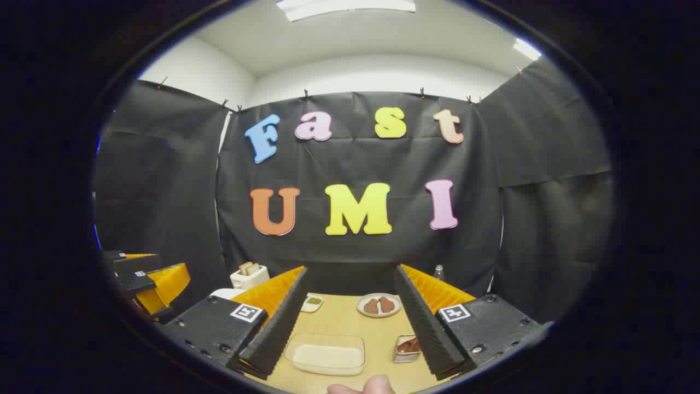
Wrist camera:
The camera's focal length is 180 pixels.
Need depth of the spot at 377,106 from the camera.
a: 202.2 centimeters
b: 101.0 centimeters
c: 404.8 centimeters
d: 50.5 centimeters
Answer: b
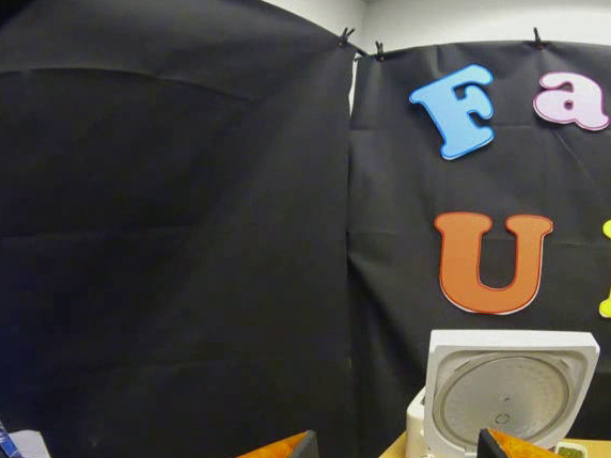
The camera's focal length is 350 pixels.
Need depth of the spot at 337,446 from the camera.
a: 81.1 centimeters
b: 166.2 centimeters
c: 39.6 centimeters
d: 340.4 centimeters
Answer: a
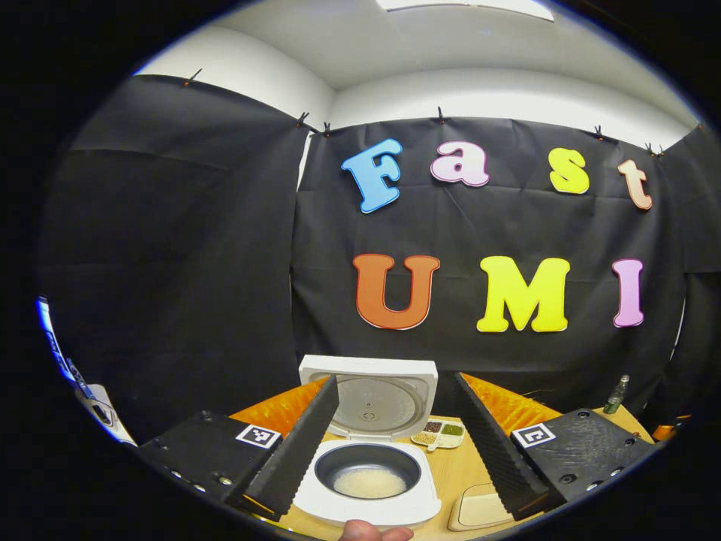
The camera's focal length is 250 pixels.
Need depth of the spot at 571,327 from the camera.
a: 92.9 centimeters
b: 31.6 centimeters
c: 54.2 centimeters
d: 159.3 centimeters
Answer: c
